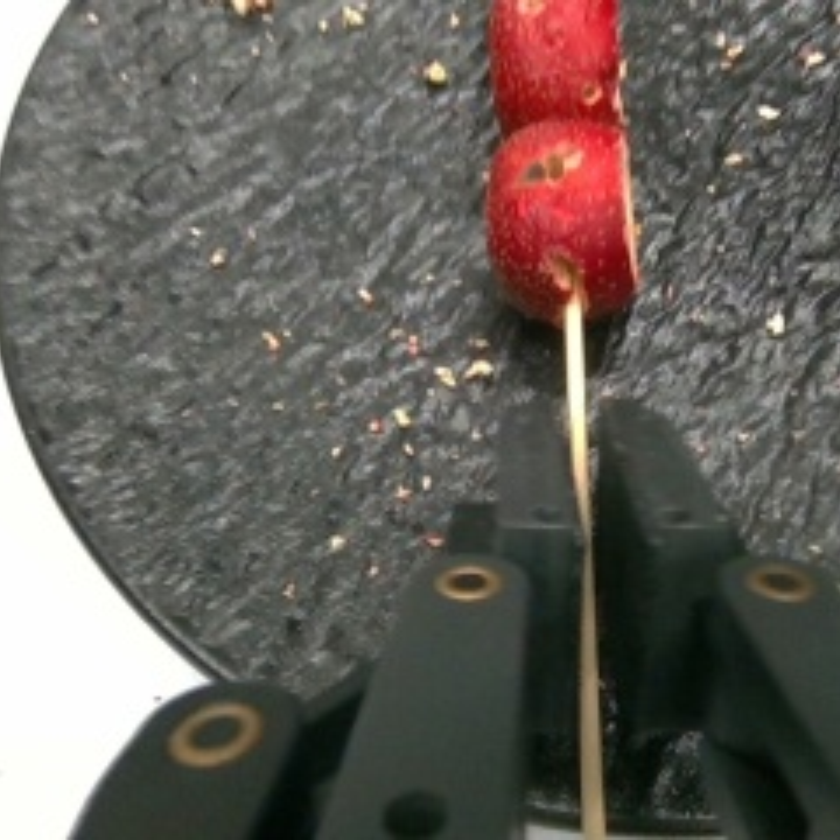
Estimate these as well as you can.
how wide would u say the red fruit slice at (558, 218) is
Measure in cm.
My estimate is 1.9 centimetres.
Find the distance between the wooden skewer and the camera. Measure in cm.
The wooden skewer sits about 8.2 centimetres away.
